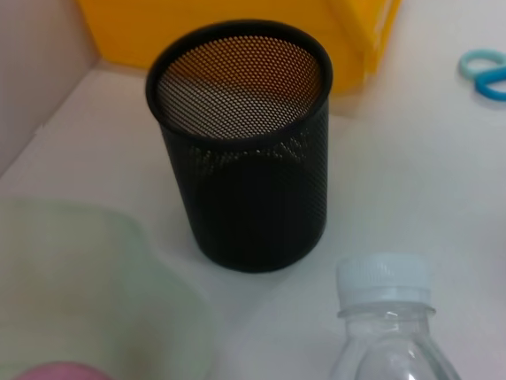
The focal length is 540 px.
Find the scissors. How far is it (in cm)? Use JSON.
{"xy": [503, 72], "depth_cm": 36.6}
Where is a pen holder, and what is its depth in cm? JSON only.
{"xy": [243, 141], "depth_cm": 21.2}
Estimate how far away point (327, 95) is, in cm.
22.6
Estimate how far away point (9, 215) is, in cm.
26.5
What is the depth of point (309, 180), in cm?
25.3
